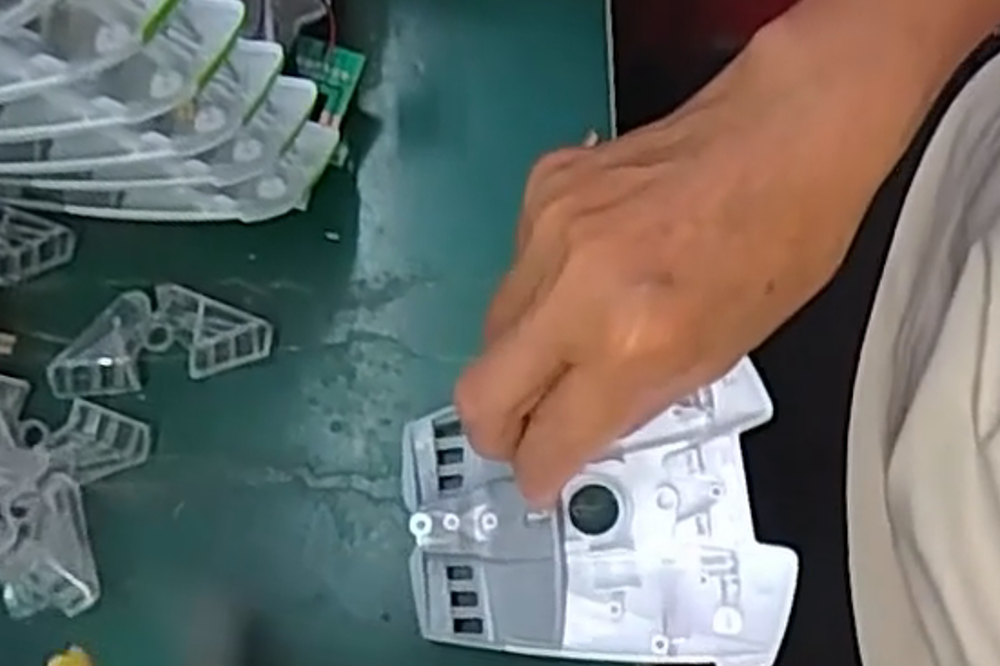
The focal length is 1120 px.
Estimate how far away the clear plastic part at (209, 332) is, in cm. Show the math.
Edge pixels: (152, 306), (271, 354)
Physical span ≈ 4.1 cm
Span in the image = √((271 - 152)² + (354 - 306)²) = 128 px
Distance from the camera = focal length · physical span / span in the image = 1120 · 4.1 / 128 = 35.9 cm
